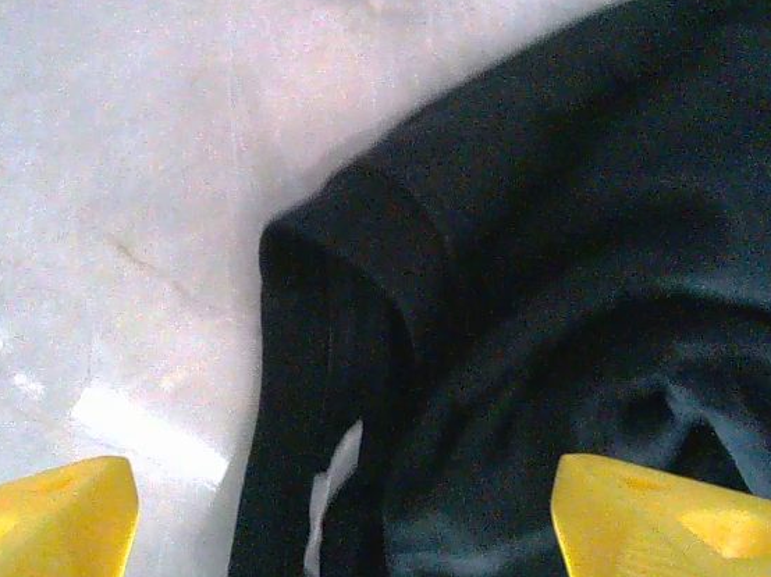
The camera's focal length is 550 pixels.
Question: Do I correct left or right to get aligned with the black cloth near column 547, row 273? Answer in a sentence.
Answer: The answer is right.

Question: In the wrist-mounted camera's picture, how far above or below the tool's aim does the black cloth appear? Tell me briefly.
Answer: 13 mm up relative to the gripper axis.

